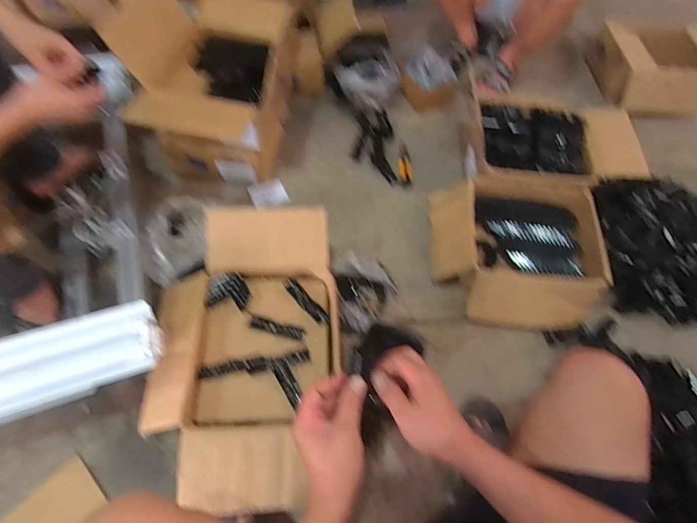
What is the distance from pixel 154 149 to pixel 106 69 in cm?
22.0

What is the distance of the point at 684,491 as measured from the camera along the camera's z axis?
681 millimetres

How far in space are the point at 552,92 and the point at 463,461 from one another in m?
1.504

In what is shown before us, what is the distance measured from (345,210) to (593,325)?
0.696m

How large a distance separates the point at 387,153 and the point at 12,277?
97.4 cm

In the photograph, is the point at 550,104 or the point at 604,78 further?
the point at 604,78

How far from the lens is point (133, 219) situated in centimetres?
89.0

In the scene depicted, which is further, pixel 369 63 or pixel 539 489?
pixel 369 63

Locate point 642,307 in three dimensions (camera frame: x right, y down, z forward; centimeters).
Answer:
(74.4, 11.6, 93.7)

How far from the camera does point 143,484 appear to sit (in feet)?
2.444

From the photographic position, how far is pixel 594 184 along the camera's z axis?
987mm

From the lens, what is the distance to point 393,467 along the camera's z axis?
31.34 inches

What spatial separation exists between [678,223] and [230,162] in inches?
47.48

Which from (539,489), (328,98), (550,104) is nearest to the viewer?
(539,489)

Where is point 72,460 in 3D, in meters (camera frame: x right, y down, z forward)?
(-0.537, 0.388, 0.765)

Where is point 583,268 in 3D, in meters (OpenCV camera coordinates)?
(0.582, 0.017, 0.915)

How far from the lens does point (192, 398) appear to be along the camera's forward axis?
0.745m

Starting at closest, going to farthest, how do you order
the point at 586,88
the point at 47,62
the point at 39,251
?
the point at 47,62 → the point at 39,251 → the point at 586,88

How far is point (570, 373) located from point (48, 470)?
3.084 ft

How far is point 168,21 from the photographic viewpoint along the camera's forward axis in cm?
105.3

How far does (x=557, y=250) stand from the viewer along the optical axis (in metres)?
0.955

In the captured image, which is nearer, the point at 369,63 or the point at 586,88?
the point at 369,63

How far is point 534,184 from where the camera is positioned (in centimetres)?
99.3
